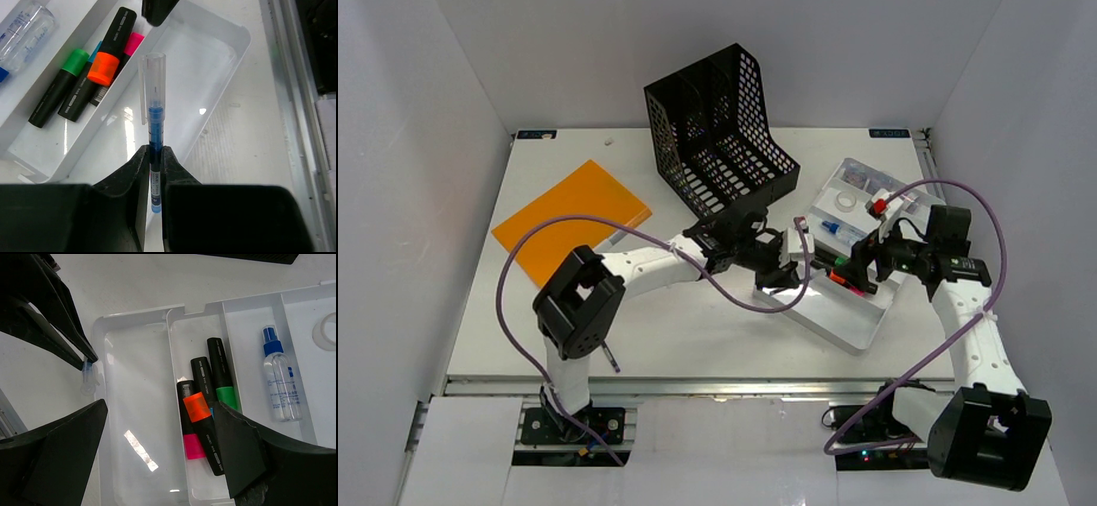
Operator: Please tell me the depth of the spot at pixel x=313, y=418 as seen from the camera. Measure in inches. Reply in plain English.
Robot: The distance from the camera to the spot at pixel x=313, y=418 is 10.8 inches.
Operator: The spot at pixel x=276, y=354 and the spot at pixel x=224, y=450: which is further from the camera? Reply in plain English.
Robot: For the spot at pixel x=276, y=354 versus the spot at pixel x=224, y=450, the deeper object is the spot at pixel x=276, y=354.
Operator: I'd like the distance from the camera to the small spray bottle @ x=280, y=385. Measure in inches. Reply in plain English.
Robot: The range from the camera to the small spray bottle @ x=280, y=385 is 10.3 inches.
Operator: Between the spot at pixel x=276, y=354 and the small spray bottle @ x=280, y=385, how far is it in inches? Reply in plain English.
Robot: The distance separating the small spray bottle @ x=280, y=385 and the spot at pixel x=276, y=354 is roughly 1.6 inches.
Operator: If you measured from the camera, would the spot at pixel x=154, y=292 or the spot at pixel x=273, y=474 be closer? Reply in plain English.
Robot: Looking at the spot at pixel x=154, y=292 and the spot at pixel x=273, y=474, the camera sits closer to the spot at pixel x=273, y=474.
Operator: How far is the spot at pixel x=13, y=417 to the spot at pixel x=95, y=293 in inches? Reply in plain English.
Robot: The Euclidean distance from the spot at pixel x=13, y=417 to the spot at pixel x=95, y=293 measures 9.5 inches.
